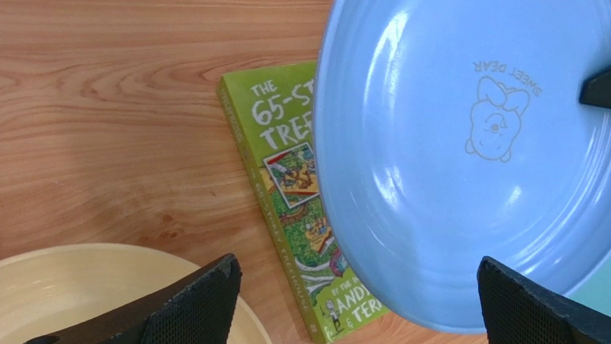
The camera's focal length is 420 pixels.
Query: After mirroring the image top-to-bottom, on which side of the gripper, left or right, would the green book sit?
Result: left
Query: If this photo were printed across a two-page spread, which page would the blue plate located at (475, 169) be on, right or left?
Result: right
